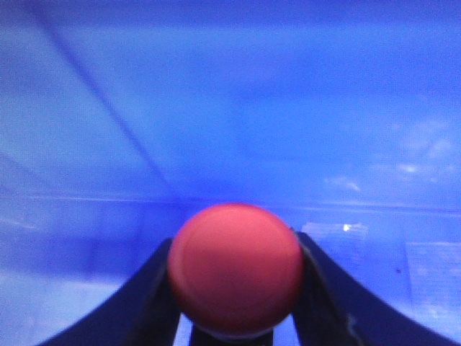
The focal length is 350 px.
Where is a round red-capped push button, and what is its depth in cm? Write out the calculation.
Location: (235, 263)
Edges: (187, 221), (284, 317)
Size in the image = √((284 − 187)² + (317 − 221)²) = 136 px
Physical size ≈ 3.6 cm
Depth = focal length × physical size ÷ size in the image = 350 × 3.6 ÷ 136 = 9.3 cm
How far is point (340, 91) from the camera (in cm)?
10.0
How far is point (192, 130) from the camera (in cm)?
12.4
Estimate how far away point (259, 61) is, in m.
0.091
